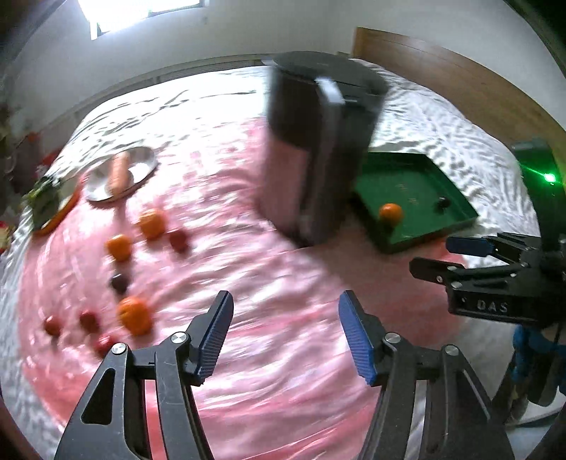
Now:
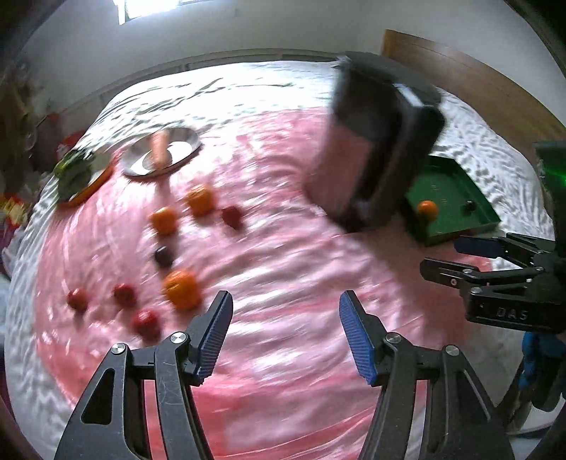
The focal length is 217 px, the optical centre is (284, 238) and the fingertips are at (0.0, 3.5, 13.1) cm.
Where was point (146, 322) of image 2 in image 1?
[106, 347]
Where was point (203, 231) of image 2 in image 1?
[153, 256]
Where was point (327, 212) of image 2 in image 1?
[277, 226]
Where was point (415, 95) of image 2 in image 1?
[338, 90]
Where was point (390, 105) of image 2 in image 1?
[317, 105]
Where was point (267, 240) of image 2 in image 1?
[211, 262]
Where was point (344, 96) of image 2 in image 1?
[276, 100]
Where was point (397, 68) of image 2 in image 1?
[334, 63]
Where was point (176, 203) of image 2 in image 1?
[131, 228]
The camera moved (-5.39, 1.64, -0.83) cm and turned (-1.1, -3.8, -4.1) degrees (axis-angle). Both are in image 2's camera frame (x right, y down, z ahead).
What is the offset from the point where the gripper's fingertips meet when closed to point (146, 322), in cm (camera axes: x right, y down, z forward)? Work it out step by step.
Same point in image 1: (106, 347)
Lens distortion: too large to triangulate
Depth: about 18.6 cm
Right of the camera: about -14.8 cm
Down from the camera: about 9.1 cm
Offset = (right, down, depth) - fingertips = (-14.8, 9.1, 18.6) - (0.0, 3.5, 13.1) = (-14.8, 5.6, 5.5) cm
Between the fingers? no
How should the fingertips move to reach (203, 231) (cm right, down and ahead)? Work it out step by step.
Same point in image 1: (153, 256)
Lens distortion: too large to triangulate
Depth: about 27.7 cm
Right of the camera: about -10.7 cm
Down from the camera: about -0.9 cm
Offset = (right, down, depth) - fingertips = (-10.7, -0.9, 27.7) - (0.0, 3.5, 13.1) = (-10.7, -4.4, 14.6) cm
Between the fingers? no
